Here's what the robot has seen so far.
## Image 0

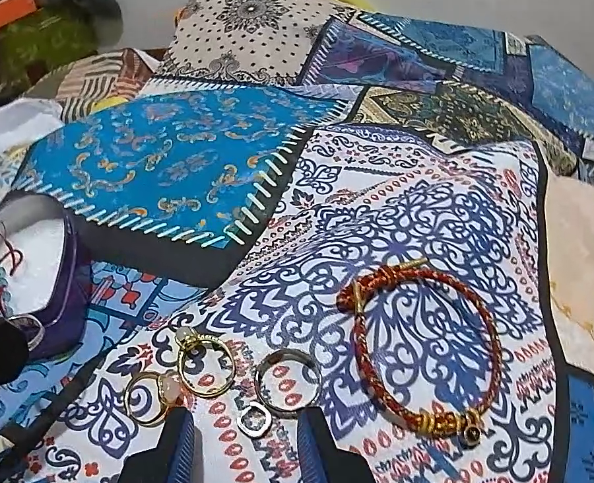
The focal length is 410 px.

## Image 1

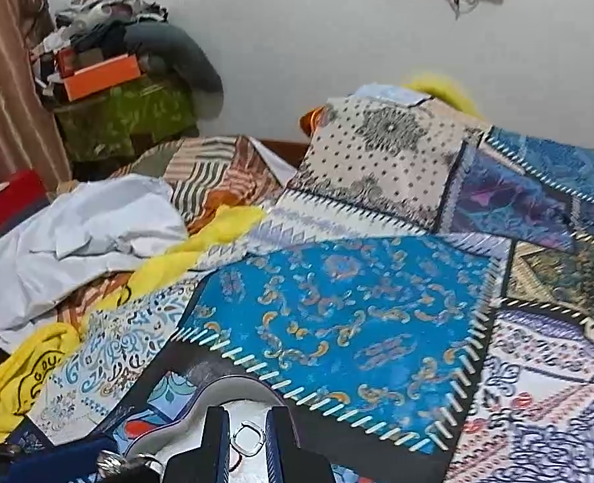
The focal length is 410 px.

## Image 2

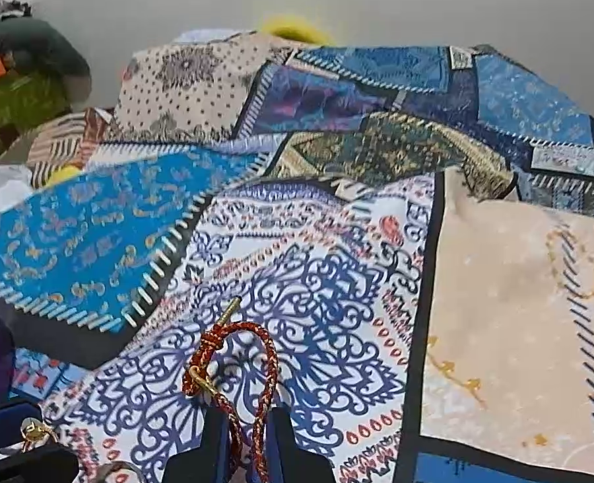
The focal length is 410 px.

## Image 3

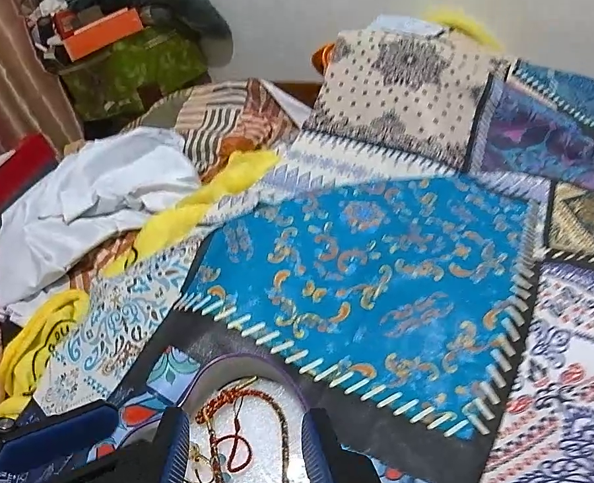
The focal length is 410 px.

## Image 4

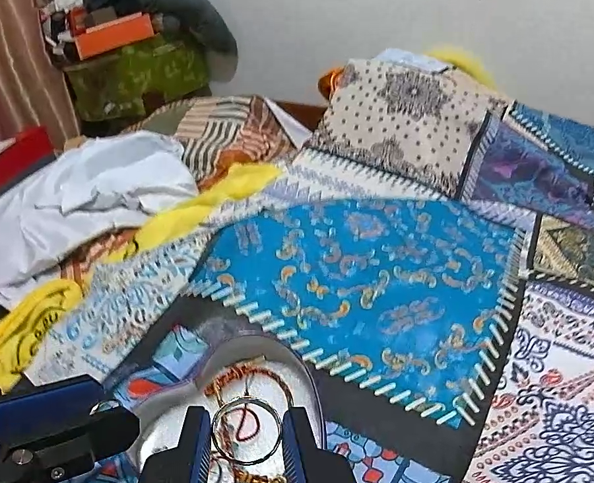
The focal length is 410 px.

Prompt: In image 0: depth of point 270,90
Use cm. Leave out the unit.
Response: 41.4

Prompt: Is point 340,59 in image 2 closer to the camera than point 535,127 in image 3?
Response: No.

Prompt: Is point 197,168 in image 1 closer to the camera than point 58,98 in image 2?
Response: Yes.

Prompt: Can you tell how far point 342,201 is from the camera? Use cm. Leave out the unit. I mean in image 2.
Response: 28.5

